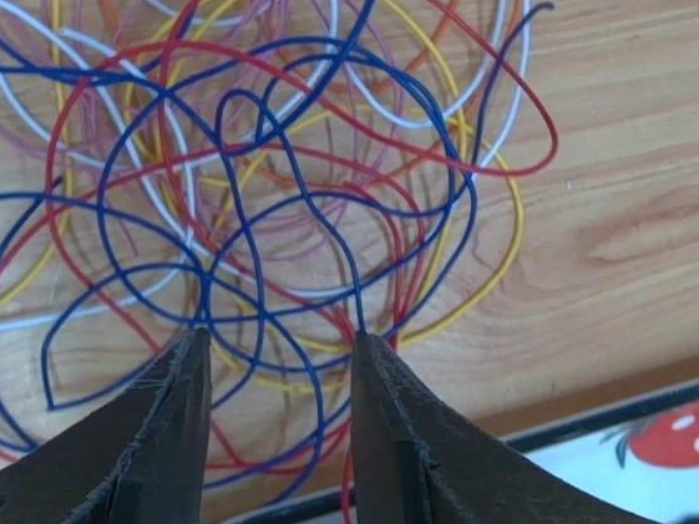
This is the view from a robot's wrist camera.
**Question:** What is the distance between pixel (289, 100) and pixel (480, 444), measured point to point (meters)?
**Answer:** 0.174 m

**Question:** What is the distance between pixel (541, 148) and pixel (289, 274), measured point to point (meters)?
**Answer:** 0.096 m

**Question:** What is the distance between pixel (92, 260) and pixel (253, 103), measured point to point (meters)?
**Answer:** 0.069 m

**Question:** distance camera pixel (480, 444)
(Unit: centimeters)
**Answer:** 9.5 cm

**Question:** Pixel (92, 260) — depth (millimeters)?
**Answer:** 242 mm

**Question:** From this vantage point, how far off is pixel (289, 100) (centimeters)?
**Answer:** 25.0 cm

